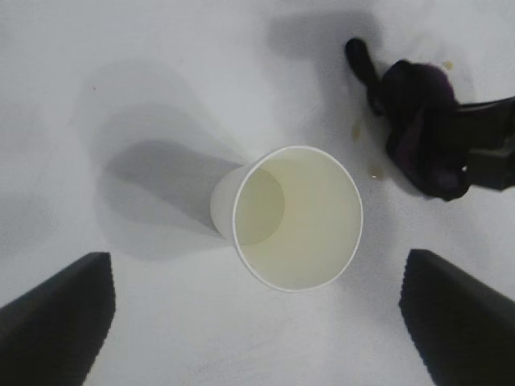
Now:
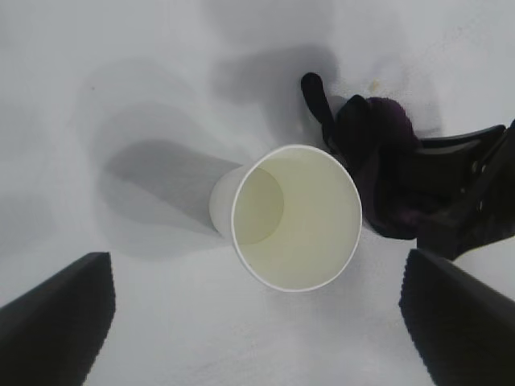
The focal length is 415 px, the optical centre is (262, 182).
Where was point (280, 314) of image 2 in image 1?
[282, 315]
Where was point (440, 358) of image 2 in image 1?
on the gripper
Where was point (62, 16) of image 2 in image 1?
[62, 16]
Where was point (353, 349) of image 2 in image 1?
[355, 349]
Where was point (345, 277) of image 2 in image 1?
[347, 278]
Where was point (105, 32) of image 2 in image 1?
[106, 32]
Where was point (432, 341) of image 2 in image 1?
on the gripper
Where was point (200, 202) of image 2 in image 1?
[201, 202]
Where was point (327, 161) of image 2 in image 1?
[328, 160]
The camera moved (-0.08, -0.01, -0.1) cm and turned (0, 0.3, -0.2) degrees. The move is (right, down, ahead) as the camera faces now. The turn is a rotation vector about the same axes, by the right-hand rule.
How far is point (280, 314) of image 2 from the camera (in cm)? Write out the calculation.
Match in image 1: (282, 315)
Lens distortion: small
Without the rotation = (282, 315) rotated by (0, -0.3, 0.2) degrees = (279, 315)
Shift in x = 279 − 280 = -1 px, too small to triangulate
Depth by eye ≈ 28.6 cm
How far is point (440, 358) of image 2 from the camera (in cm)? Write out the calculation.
Match in image 1: it moves with the camera, so can't triangulate
Depth by eye ≈ 10.4 cm
